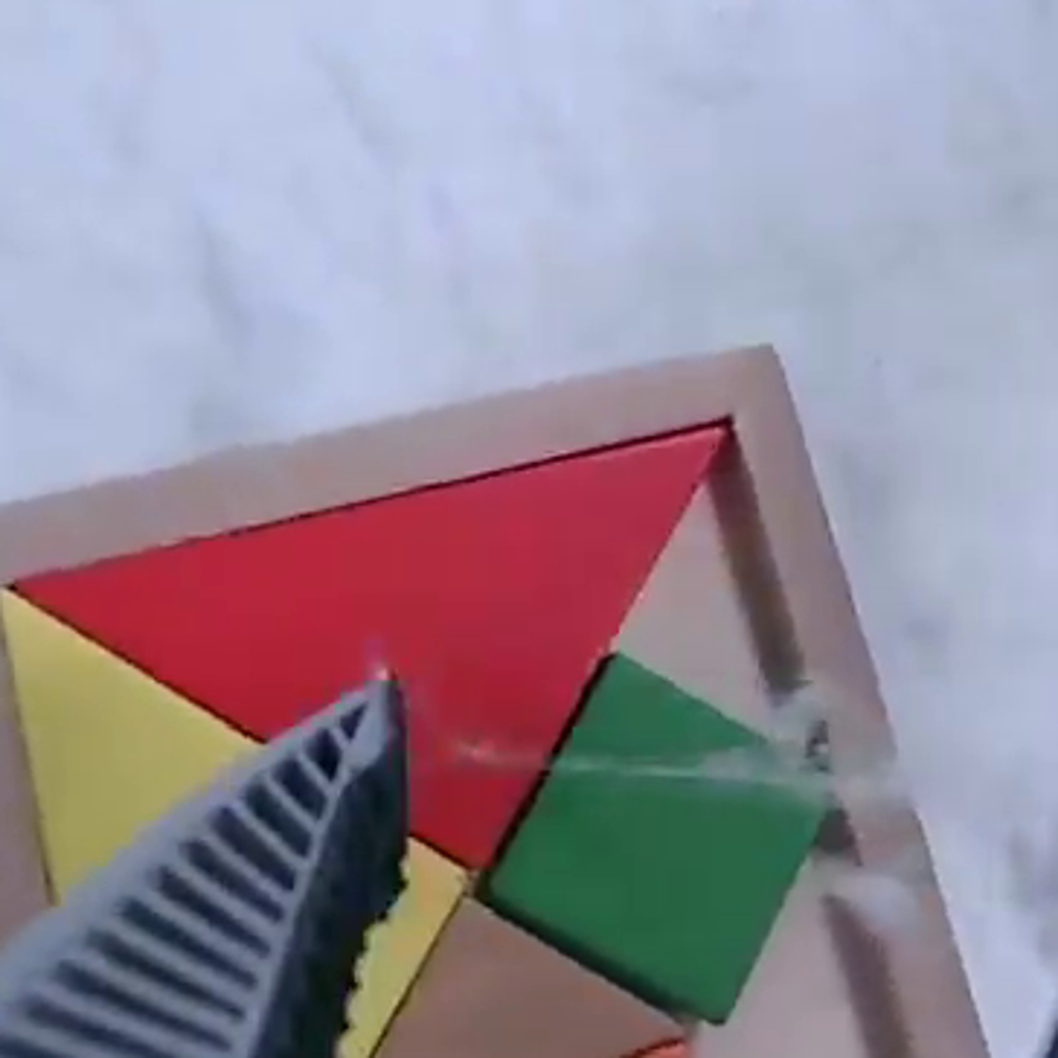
> Would the horizontal pixel coordinate of the centre be larger than that of the square wooden tray at (309,475)?
Yes.
> Which way, right or left, is the correct direction to pan the camera to centre the square wooden tray at (309,475)?
Left.
> Suppose the planner mirrors the frame horizontally. Which side, left or right, holds the yellow triangle at (106,739)?
Right.
> If the column index for the red triangle at (425,585) were accidentally copied from the green square, would it be too large or too small, with columns numbered left to right?
Too large.
> A cursor meant for the green square was placed on the red triangle at (425,585) by mistake. Which direction, as seen in this photo, corrects it: right or left?
Right.
